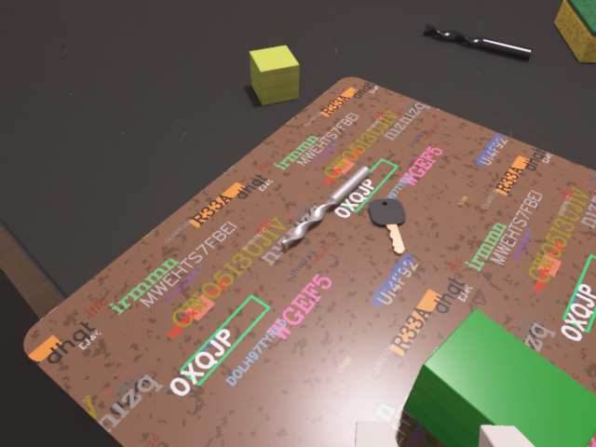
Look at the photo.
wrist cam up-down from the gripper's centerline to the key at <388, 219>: up: 3.4 centimetres
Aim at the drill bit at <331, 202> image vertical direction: up
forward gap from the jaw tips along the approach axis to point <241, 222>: 24.2 centimetres
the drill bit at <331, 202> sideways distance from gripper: left: 1.8 centimetres
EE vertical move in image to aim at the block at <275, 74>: up
